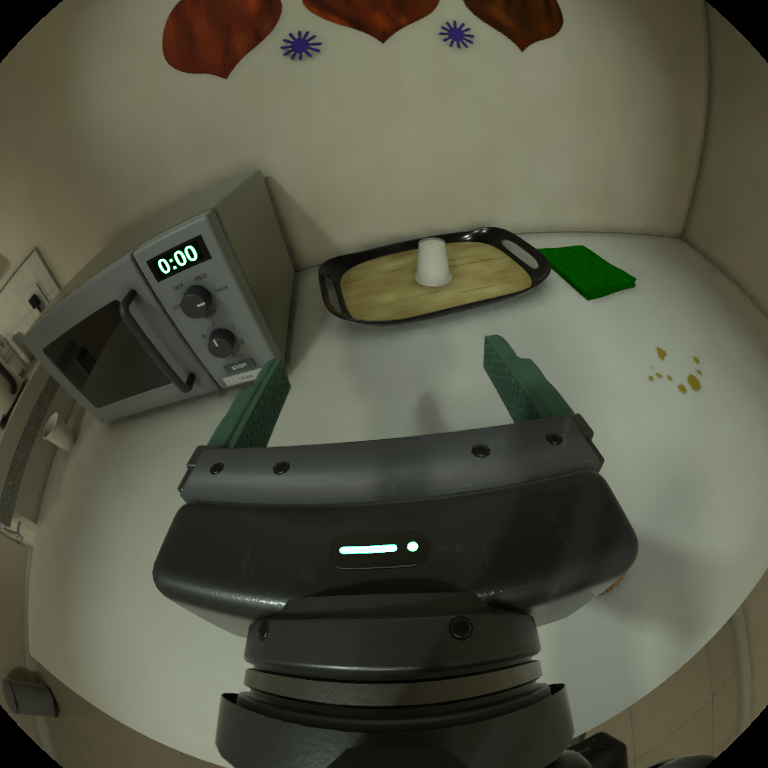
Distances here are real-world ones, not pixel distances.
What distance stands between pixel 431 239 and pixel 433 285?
0.297ft

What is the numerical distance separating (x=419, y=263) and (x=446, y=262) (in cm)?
5.0

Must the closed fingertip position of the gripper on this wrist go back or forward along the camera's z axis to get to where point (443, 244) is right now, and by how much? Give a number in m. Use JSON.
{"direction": "forward", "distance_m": 0.340}

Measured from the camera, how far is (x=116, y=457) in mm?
388

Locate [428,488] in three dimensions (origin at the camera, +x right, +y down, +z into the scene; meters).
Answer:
(0.010, 0.023, 0.063)

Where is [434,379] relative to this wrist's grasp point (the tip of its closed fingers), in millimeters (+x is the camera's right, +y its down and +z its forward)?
(69, 6, 243)

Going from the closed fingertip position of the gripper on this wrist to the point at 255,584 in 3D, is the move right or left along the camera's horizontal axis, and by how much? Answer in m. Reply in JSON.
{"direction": "left", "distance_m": 0.024}

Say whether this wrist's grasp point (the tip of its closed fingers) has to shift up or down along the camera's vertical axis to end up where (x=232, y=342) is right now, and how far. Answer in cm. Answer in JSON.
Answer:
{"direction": "up", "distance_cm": 4.1}

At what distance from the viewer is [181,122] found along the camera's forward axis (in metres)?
0.333

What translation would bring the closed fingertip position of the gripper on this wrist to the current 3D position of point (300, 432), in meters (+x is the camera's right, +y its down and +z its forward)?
(-0.109, 0.075, 0.217)

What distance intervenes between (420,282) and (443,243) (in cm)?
8.8

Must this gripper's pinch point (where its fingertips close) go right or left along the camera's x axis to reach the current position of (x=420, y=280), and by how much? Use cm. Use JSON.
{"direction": "right", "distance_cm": 6.9}

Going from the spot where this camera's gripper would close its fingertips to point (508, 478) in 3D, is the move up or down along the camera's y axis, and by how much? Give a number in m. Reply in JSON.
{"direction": "down", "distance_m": 0.033}

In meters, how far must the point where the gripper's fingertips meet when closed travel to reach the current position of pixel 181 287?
0.292

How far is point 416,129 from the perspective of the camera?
1.497ft

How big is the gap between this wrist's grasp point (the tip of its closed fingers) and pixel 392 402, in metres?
0.231

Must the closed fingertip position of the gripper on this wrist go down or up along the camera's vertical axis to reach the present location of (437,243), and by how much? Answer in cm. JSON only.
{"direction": "up", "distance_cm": 24.6}

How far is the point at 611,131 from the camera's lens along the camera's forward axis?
1.399 feet

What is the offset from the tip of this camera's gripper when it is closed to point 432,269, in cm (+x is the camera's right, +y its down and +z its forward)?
(8.8, -19.6, 35.4)

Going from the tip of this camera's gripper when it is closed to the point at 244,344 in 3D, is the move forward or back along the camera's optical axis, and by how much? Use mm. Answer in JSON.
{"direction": "forward", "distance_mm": 214}
